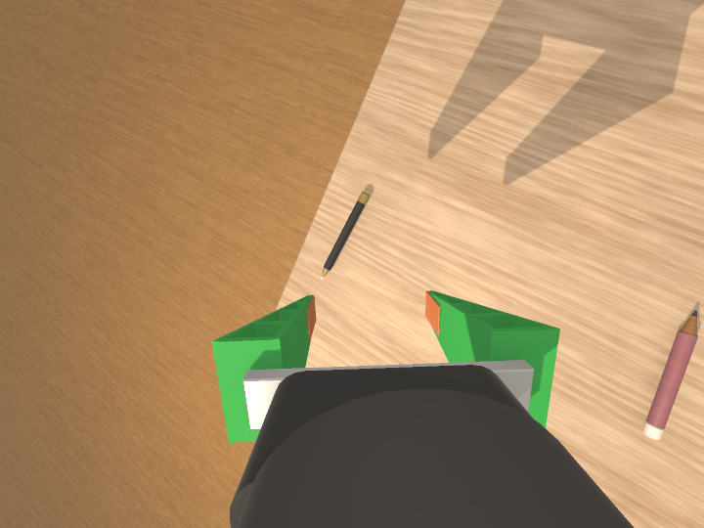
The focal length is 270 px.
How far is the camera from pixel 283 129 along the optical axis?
1.27 metres

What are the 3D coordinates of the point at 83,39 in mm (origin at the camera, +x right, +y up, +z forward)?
(-1637, 1368, 1666)

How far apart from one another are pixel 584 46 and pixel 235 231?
1.45 meters

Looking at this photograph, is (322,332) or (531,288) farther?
(322,332)

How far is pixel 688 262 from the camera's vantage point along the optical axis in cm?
19.3

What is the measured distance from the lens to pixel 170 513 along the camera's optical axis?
1805 millimetres

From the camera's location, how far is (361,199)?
0.848 feet

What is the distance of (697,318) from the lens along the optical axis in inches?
7.65

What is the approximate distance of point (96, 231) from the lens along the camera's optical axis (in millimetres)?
1792

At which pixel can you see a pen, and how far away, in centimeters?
[672,378], 19.5 centimeters

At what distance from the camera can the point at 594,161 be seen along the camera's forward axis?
0.674ft

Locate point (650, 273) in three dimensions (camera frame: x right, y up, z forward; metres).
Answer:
(0.219, -0.007, 0.201)

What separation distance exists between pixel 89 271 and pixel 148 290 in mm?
569

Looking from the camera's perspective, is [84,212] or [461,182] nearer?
[461,182]

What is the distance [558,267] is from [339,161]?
0.21 metres

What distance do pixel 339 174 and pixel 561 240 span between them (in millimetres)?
200

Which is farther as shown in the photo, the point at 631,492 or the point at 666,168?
the point at 631,492

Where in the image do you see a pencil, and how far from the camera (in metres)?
(345, 233), 0.267 metres

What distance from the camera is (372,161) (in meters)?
0.26
